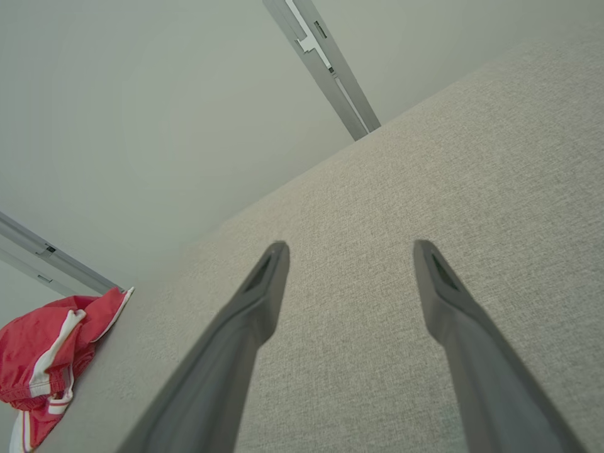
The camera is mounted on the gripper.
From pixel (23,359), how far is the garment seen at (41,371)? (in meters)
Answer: 0.046 meters or so.
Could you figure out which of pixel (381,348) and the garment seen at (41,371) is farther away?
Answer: Probably the garment seen at (41,371).
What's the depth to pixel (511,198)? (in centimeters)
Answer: It's 20.3 centimeters away.
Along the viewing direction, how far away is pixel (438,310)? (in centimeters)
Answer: 8.1 centimeters from the camera.
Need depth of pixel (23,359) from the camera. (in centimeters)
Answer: Pixel (23,359) sits about 46.3 centimeters away.
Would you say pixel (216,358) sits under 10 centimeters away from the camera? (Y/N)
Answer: Y
